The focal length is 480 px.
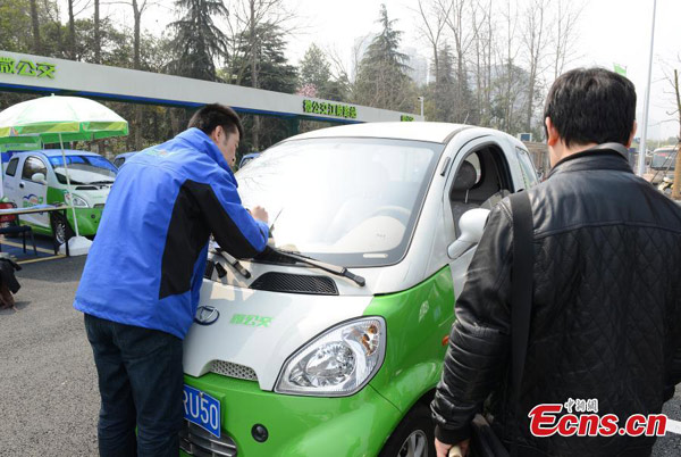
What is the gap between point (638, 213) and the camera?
4.26 ft

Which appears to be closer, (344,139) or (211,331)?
(211,331)

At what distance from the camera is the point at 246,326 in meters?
2.01

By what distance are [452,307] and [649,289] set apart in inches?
43.5

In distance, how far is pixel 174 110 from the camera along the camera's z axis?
2933 cm

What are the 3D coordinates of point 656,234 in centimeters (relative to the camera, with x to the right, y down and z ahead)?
(86, 2, 130)

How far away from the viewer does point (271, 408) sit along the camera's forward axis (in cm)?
183

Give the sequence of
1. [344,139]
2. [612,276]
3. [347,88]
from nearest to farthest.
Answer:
[612,276] → [344,139] → [347,88]

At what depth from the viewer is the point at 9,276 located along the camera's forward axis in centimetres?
565

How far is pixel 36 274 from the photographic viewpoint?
734 centimetres

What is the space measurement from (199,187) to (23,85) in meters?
11.7

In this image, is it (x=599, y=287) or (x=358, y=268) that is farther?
(x=358, y=268)

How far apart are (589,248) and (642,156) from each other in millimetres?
21392

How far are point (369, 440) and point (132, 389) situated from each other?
107 cm

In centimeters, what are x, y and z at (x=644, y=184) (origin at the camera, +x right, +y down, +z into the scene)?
(87, -13, 137)

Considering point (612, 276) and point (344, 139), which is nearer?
point (612, 276)

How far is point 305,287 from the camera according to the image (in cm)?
212

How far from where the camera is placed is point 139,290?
74.9 inches

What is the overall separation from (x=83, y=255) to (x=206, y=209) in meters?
7.97

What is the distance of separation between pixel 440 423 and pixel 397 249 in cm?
93

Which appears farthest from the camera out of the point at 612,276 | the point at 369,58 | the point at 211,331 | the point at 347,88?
the point at 369,58

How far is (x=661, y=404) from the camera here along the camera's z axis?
139 cm

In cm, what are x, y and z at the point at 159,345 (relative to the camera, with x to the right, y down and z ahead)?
(-73, 47, 193)
